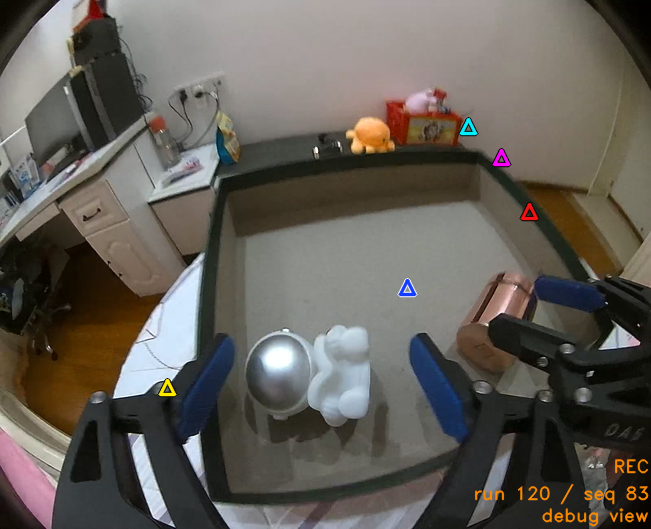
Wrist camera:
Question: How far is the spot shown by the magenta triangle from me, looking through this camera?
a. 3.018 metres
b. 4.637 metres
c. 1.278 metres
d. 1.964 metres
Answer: c

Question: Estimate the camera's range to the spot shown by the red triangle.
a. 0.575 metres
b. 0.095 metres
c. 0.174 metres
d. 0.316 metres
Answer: c

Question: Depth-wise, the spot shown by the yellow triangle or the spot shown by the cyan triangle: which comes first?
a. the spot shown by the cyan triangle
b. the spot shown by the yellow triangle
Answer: b

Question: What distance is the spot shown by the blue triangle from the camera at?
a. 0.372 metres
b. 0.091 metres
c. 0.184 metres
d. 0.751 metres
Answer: c

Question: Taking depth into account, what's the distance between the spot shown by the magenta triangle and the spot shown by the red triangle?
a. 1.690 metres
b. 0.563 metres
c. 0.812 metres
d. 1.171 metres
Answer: a

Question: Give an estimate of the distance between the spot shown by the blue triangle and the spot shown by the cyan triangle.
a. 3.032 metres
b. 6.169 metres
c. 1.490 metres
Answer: c

